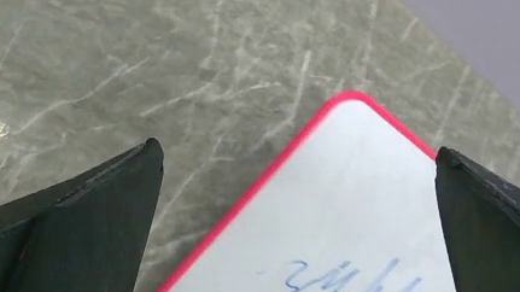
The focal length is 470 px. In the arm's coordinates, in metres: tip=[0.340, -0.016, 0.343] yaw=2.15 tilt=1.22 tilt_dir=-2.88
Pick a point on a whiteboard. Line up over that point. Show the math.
Whiteboard: pixel (320, 286)
Where the gripper would land: (55, 183)
Offset right in the image ≈ 0.215 m
Offset up in the image ≈ -0.089 m
Image right, in the arm's axes = (cos(yaw), sin(yaw)) = (cos(2.15), sin(2.15)) = (-0.547, 0.837)
Image up, in the arm's axes = (-sin(yaw), cos(yaw)) = (-0.837, -0.547)
Move = offset right * image right + offset up * image up = 0.215 * (-0.547, 0.837) + (-0.089) * (-0.837, -0.547) = (-0.043, 0.229) m
Goal = tip + move = (0.340, -0.016) + (-0.043, 0.229) = (0.297, 0.213) m
Distance to move = sqrt((-0.043)^2 + 0.229^2) = 0.233 m
Lined up before moving (within 0.02 m)? 0.233 >= 0.02, so no
